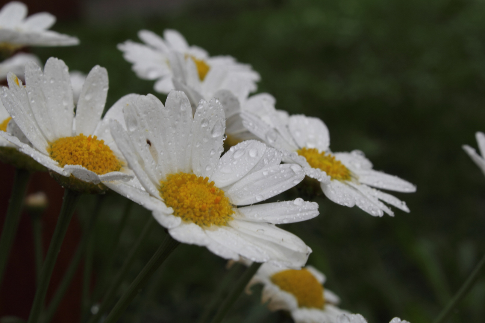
camera to the yellow pollen disc @ (196,199) distance pls
Give it in inches. Answer in JSON. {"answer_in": 5.5}
The white petal @ (175,131) is how far from the camera (inches)? Answer in JSON. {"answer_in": 5.6}
How far off is the daisy flower @ (210,180) from whoever took this picture (inches)? Answer in JSON. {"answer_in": 5.9}
How far does the camera sit from the point at (275,227) (inches)? Answer in JSON. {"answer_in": 5.4}
Say how far the point at (217,201) is from the white petal @ (175,131). Give it in inches. Answer in JSON. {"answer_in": 0.6}
What's the distance from my viewpoint to the point at (217,201) (inches)? Answer in JSON. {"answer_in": 5.6}
